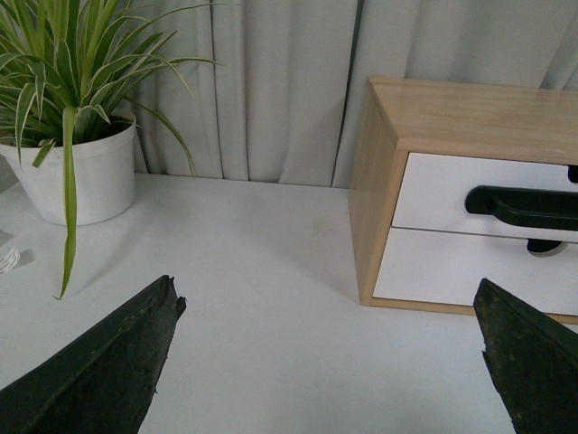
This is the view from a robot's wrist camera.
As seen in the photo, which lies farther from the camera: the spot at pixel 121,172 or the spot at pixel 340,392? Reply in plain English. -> Farther: the spot at pixel 121,172
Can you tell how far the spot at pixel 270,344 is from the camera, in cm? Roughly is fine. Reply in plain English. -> I'd say 38 cm.
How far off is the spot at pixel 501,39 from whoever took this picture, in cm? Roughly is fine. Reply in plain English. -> Maybe 51 cm.
